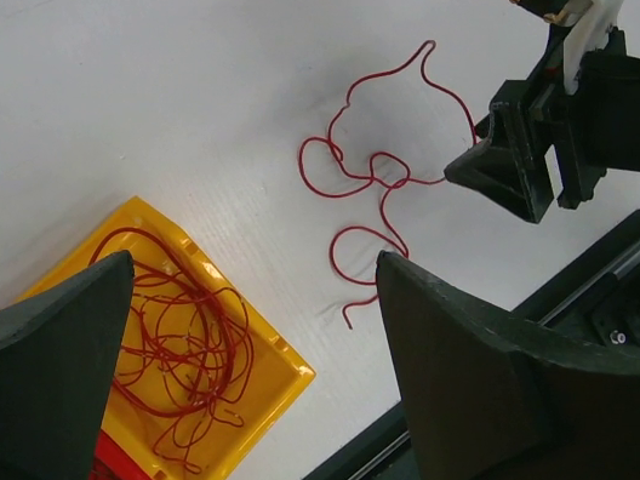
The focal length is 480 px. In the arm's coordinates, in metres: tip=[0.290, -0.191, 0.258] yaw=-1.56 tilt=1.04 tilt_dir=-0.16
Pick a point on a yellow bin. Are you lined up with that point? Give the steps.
Yellow bin: pixel (281, 375)
Going straight down, the gripper lands at: (185, 266)
Error right in the image ≈ 0.066 m
Error up in the image ≈ -0.075 m
Image right, in the arm's axes = (cos(yaw), sin(yaw)) = (cos(-1.56), sin(-1.56)) = (0.011, -1.000)
Image up, in the arm's axes = (-sin(yaw), cos(yaw)) = (1.000, 0.011)
Move = error right × image right + error up × image up = 0.066 × (0.011, -1.000) + (-0.075) × (1.000, 0.011) = (-0.074, -0.067) m
Target = tip + move = (0.290, -0.191) + (-0.074, -0.067) = (0.216, -0.258) m
Distance to move = √((-0.074)² + (-0.067)²) = 0.100 m
Lined up (within 0.02 m)? 0.100 ≥ 0.02, so no
